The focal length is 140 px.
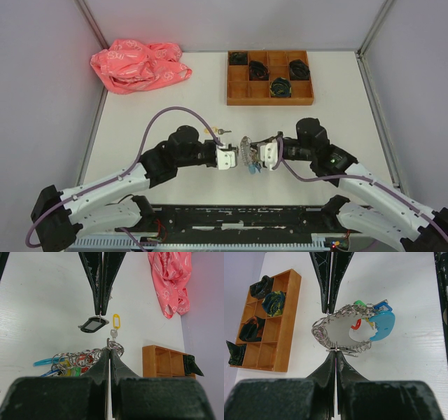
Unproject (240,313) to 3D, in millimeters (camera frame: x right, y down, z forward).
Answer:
(-436, -99, 601)

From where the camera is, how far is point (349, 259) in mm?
107

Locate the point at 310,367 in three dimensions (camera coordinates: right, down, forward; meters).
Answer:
(-0.078, 0.090, 0.382)

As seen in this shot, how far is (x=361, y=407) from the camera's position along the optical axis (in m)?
0.03

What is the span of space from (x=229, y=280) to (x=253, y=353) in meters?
0.35

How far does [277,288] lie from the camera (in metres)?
0.51

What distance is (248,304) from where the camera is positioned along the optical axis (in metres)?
0.56

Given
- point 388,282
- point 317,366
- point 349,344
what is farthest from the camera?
point 317,366

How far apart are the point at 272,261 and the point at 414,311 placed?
667 millimetres

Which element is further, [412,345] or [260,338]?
[260,338]

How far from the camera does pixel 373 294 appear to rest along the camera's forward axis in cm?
34.4

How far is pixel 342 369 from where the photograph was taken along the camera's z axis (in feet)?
0.30

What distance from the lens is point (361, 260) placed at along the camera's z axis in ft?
1.27

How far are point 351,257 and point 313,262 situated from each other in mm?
31

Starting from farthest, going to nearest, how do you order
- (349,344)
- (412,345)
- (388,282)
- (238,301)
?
(238,301)
(388,282)
(412,345)
(349,344)

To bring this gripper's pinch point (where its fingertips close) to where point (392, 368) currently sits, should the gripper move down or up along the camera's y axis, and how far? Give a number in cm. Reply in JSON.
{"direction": "down", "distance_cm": 4.9}

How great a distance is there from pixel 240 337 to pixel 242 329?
0.095 ft

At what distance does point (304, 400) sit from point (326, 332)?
0.460 feet

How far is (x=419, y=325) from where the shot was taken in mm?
277

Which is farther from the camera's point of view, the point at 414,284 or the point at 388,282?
the point at 388,282

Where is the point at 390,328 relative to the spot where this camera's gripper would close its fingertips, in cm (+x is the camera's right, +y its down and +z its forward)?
(7.4, -2.9, 3.5)

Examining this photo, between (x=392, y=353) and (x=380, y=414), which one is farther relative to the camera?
(x=392, y=353)

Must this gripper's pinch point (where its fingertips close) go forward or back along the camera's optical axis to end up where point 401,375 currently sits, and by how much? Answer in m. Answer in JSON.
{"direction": "forward", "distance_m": 0.121}

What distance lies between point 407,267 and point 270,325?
447 millimetres

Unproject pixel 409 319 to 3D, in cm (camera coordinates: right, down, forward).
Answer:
(15.2, -3.4, 28.8)

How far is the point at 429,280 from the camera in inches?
11.39

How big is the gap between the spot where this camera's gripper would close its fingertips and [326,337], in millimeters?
32
